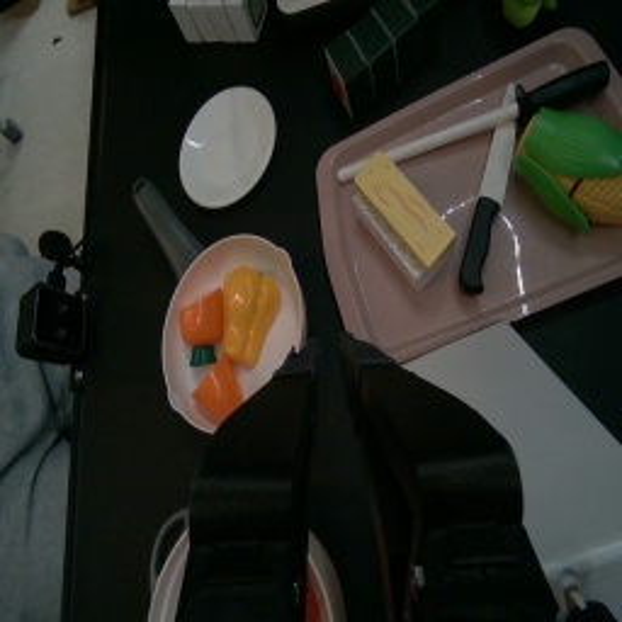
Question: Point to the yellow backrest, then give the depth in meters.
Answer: I can't answer that: there isn't a yellow backrest in the photo.

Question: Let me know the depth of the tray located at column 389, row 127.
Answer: About 0.301 meters

